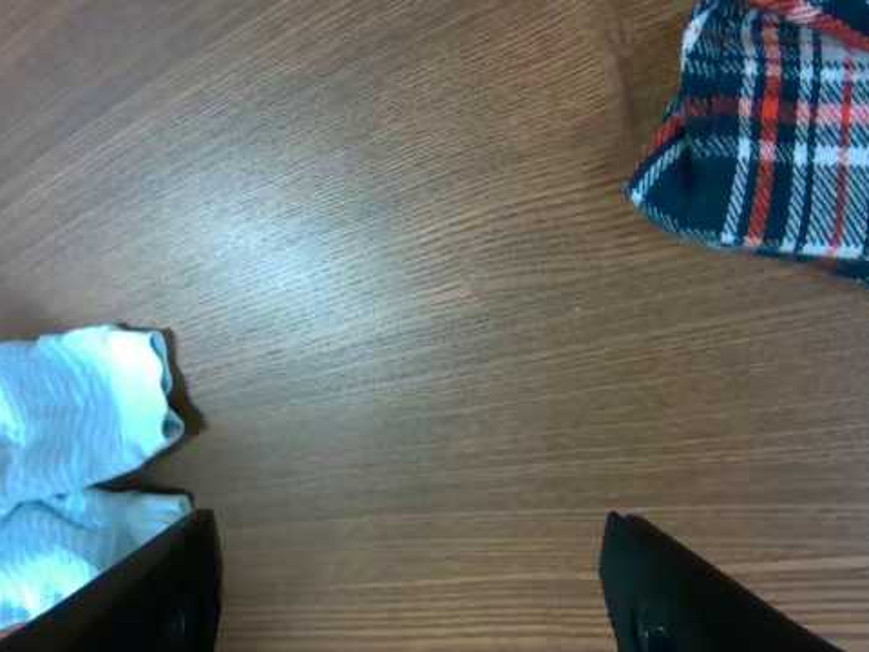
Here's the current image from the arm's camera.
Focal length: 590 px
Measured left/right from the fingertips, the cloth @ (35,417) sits 23 cm left.
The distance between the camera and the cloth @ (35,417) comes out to 33 cm.
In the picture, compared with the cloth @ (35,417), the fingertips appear lower.
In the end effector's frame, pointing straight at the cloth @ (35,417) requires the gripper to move down.
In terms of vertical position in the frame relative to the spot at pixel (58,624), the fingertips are further up.
